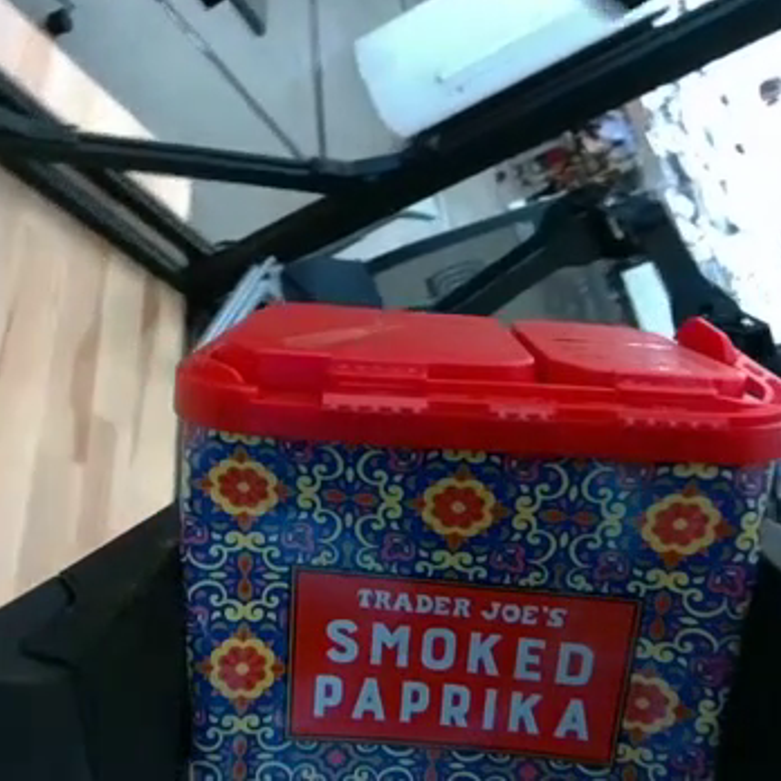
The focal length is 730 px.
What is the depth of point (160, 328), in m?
0.688
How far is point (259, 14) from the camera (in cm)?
97.9
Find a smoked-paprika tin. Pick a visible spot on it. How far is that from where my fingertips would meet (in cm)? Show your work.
Where the fingertips would meet: pixel (428, 511), depth ≈ 11.0 cm
Smoked-paprika tin: pixel (479, 559), depth ≈ 7.2 cm
Forward = object depth − fingertip depth = 7.2 − 11.0 = -3.8 cm
Right of the fingertips ≈ 0.2 cm
Down from the fingertips ≈ -0.2 cm
Straight-line distance = √(forward² + right² + down²) = √((-3.8)² + 0.2² + (-0.2)²) = 3.8 cm
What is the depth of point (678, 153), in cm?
468.6
